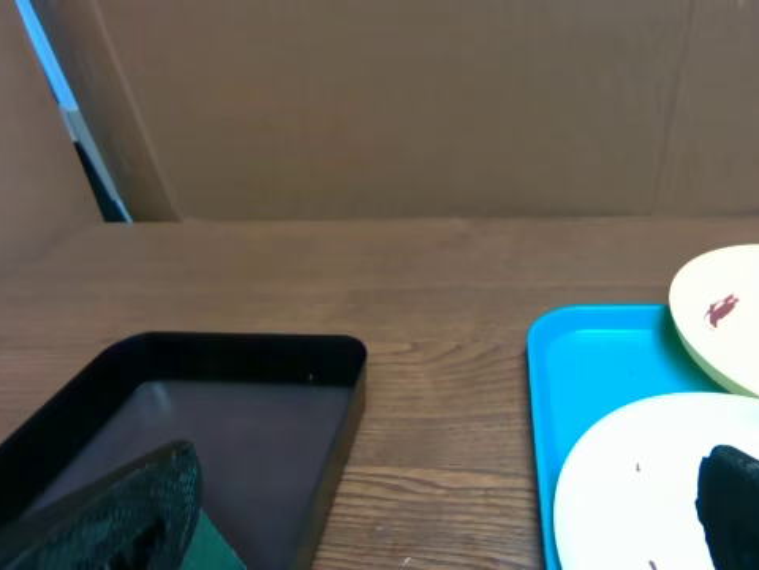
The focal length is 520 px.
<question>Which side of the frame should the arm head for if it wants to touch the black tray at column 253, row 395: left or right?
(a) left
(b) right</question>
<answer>a</answer>
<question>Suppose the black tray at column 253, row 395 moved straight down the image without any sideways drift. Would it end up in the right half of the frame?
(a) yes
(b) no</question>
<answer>b</answer>
